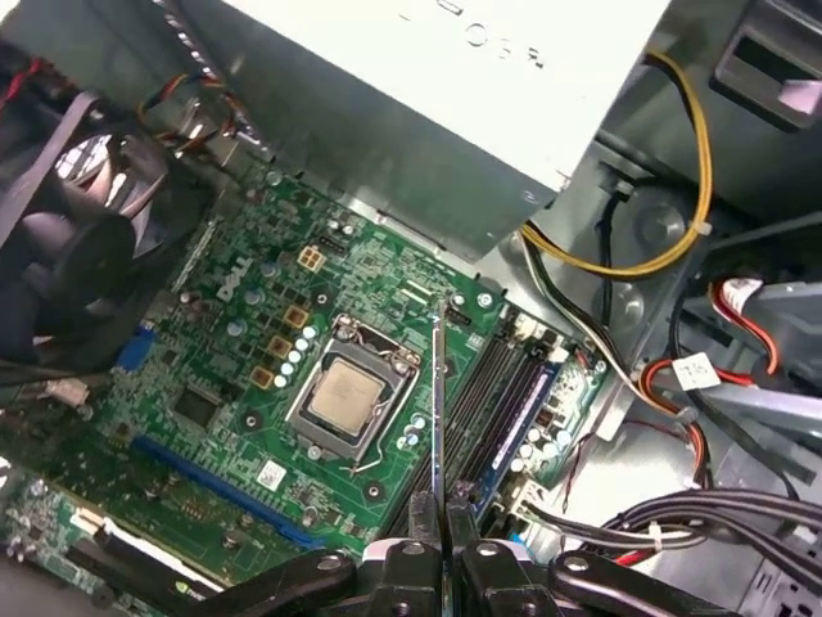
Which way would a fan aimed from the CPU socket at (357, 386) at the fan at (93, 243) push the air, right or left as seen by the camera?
left

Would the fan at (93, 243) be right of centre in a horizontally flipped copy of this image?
yes

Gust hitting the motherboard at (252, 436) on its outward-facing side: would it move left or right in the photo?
right

